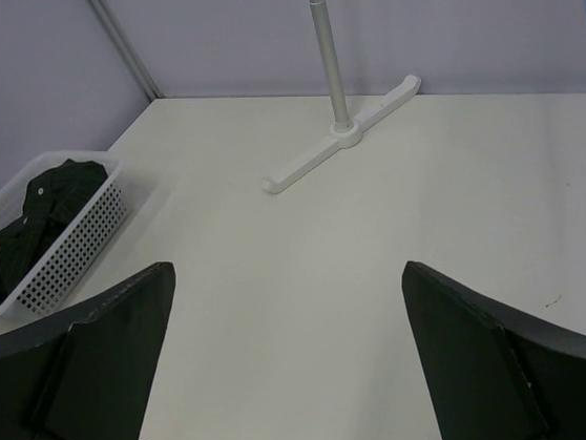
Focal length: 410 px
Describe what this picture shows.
Two dark gripper fingers reach over a white surface with a white pole on a two-armed base near the back and a white perforated basket holding dark cloth on the left.
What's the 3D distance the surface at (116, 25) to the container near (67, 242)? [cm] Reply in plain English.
Between the surface at (116, 25) and the container near (67, 242), the distance is 60.4 cm.
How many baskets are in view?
One
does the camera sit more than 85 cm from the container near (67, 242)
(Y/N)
N
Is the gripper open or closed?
Open
